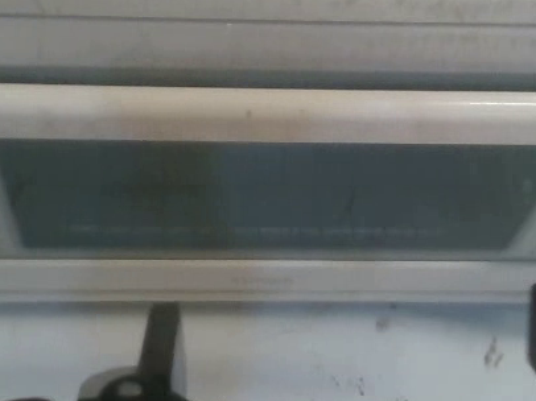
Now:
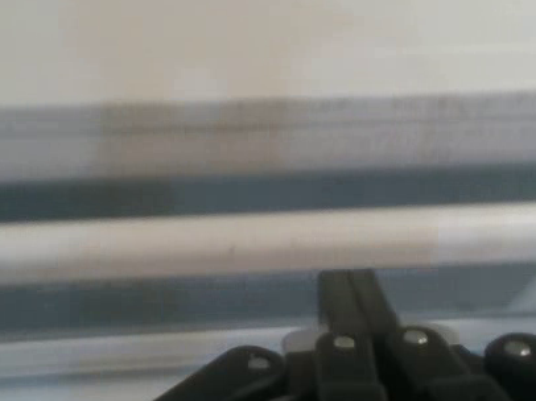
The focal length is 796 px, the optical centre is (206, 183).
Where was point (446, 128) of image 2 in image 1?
[444, 32]
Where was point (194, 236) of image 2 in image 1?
[216, 102]
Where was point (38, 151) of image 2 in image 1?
[83, 35]
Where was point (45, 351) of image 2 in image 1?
[72, 274]
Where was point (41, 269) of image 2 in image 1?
[81, 124]
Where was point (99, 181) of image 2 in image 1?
[134, 71]
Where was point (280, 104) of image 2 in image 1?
out of view
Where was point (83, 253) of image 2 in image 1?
[119, 111]
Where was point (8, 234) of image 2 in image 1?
[55, 91]
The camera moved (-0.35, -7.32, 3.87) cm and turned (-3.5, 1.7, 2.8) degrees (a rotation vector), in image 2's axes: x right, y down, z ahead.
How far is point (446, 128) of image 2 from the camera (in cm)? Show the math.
Match in image 1: (444, 32)
Lens distortion: small
With the camera's turn undone = (444, 32) rotated by (3.5, -1.7, -2.8) degrees = (413, -29)
Disparity in y = -29 - 128 = -157 px
Pixels from centre = -29 - 183 = -212 px
Depth = (focal length * move down - pixels from centre * move ahead) / disparity = (796 * (-7.32) - (-212) * 3.87) / (-157) = (-5826.72 - (-820.44)) / (-157) = -5006.28 / (-157) = 31.9 cm
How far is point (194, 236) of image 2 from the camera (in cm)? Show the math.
Match in image 1: (216, 102)
Lens distortion: small
With the camera's turn undone = (216, 102) rotated by (3.5, -1.7, -2.8) degrees = (187, 53)
Disparity in y = 53 - 236 = -183 px
Pixels from centre = 53 - 183 = -130 px
Depth = (focal length * move down - pixels from centre * move ahead) / disparity = (796 * (-7.32) - (-130) * 3.87) / (-183) = (-5826.72 - (-503.1)) / (-183) = -5323.62 / (-183) = 29.1 cm
